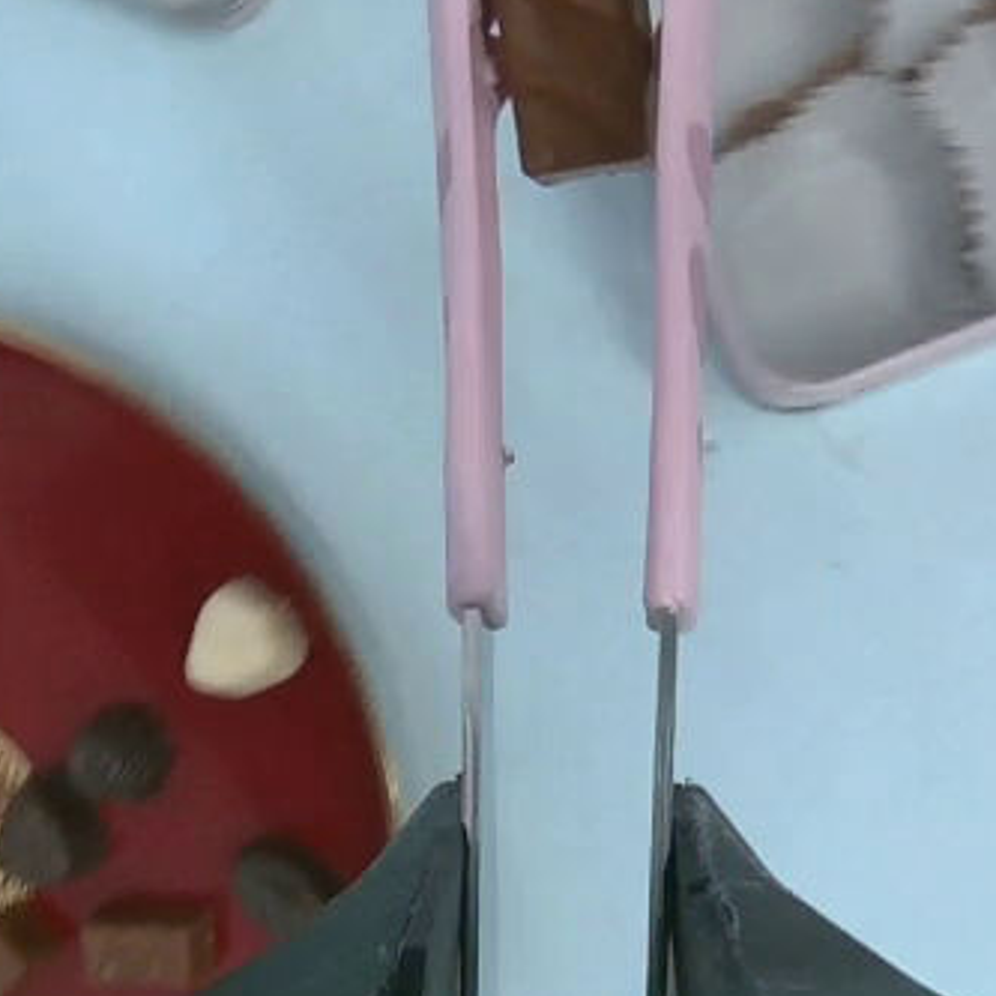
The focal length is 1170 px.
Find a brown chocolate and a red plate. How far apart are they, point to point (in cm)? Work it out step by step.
Brown chocolate: pixel (572, 49), depth ≈ 13.8 cm
Red plate: pixel (22, 602), depth ≈ 33.9 cm
Gap in the image plane ≈ 17.2 cm
Depth gap = 33.9 - 13.8 = 20.1 cm
Distance = sqrt(gap in the image plane^2 + depth gap^2) = sqrt(17.2^2 + 20.1^2) = 26.5 cm
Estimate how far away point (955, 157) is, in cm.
26.4
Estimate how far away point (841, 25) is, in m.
0.27
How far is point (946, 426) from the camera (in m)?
0.30
